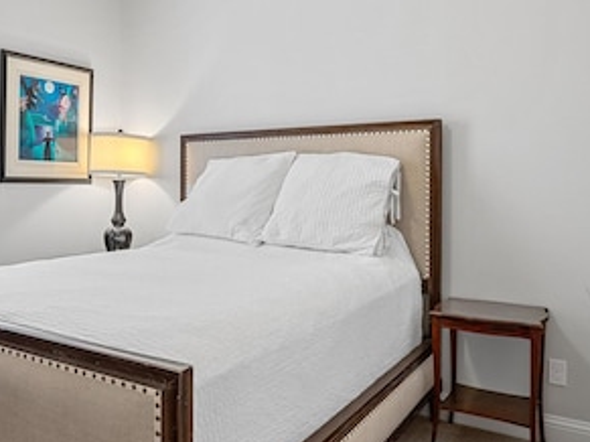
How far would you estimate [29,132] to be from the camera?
348 cm

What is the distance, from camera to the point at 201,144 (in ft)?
12.5

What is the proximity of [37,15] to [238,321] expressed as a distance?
287cm

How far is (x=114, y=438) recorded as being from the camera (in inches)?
47.8

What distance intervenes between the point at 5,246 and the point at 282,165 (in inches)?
69.1

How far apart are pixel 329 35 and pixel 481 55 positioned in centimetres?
85

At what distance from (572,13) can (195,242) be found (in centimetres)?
209

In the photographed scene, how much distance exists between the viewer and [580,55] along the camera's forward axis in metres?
2.81

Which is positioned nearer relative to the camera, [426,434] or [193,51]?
[426,434]

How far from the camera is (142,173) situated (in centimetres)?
402

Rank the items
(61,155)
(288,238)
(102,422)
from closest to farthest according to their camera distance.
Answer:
(102,422) → (288,238) → (61,155)

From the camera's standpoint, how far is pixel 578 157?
2833mm

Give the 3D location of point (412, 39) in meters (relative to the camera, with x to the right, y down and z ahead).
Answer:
(0.59, -0.95, 3.16)

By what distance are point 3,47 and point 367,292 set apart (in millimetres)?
2603

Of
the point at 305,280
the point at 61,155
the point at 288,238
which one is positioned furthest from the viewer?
the point at 61,155

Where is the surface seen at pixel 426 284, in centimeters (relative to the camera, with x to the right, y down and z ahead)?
(62, 31, 306)

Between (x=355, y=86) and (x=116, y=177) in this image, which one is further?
(x=116, y=177)

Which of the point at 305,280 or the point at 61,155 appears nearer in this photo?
the point at 305,280

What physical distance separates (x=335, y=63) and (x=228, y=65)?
78 cm

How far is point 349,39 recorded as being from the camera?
3337 millimetres

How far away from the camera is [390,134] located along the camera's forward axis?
10.3 feet

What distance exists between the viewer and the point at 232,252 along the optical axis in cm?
291

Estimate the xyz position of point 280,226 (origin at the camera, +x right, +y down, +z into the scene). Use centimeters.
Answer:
(-9, 2, 300)
